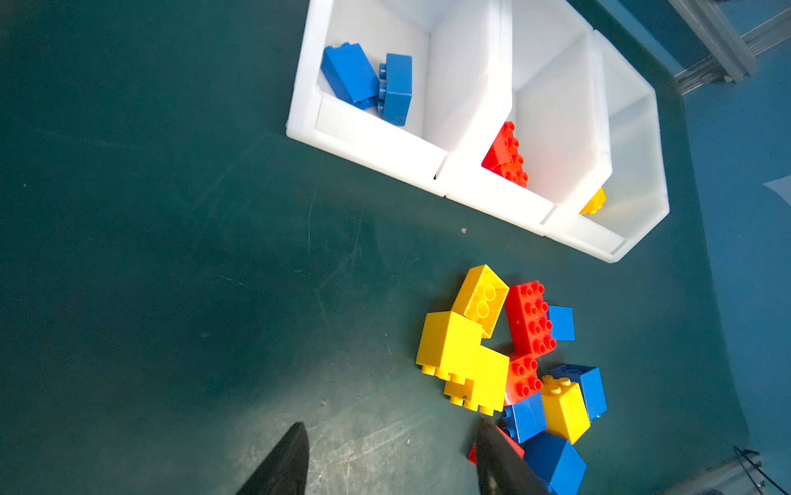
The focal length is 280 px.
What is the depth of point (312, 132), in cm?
16.7
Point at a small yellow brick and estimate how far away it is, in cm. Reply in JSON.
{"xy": [482, 390], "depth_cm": 19.7}
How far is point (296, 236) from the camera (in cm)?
18.3
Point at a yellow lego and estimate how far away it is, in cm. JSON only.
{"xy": [484, 291], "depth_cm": 22.3}
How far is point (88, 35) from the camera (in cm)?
14.9
